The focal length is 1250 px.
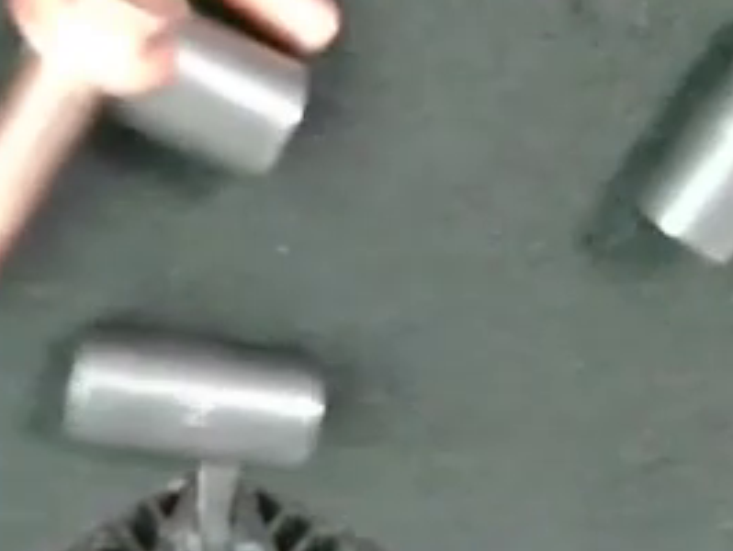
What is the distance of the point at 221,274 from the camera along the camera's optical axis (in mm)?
183

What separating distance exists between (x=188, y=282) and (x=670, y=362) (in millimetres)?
78

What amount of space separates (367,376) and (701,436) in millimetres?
58

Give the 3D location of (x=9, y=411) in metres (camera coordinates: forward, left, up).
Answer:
(0.189, 0.054, -0.021)

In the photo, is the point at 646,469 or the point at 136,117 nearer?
the point at 136,117

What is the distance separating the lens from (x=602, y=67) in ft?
0.57

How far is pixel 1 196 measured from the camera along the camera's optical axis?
164mm

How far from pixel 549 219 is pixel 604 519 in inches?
2.37

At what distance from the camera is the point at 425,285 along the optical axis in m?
0.19

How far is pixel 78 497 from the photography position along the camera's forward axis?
19.9cm

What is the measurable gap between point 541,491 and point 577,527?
1.1 centimetres

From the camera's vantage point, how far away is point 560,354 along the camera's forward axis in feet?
0.65

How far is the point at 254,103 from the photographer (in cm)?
15.9

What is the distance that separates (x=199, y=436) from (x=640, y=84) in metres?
0.08

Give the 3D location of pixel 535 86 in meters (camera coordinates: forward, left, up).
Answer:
(0.175, -0.024, 0.026)

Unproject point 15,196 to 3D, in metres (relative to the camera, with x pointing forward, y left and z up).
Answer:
(0.164, 0.047, 0.010)

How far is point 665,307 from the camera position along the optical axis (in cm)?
19.7

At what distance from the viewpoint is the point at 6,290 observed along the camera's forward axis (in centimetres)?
17.9

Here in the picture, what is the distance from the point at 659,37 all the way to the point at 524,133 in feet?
0.07
